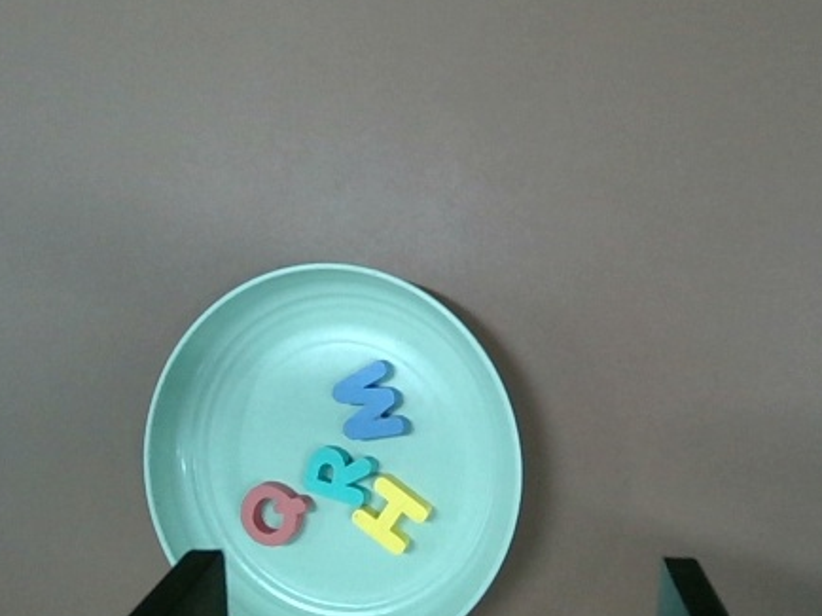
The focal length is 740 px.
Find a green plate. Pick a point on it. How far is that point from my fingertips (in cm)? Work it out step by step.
Where the fingertips would meet: at (444, 592), depth ≈ 16.4 cm
Green plate: at (243, 412), depth ≈ 39.3 cm
Ahead = object depth − fingertip depth = 39.3 − 16.4 = 22.9 cm
Right of the fingertips ≈ -12.2 cm
Down from the fingertips ≈ -1.0 cm
Distance = √(ahead² + right² + down²) = √(22.9² + (-12.2)² + (-1.0)²) = 26.0 cm
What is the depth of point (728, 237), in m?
0.351
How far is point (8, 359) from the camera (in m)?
0.428
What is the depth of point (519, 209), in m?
0.370
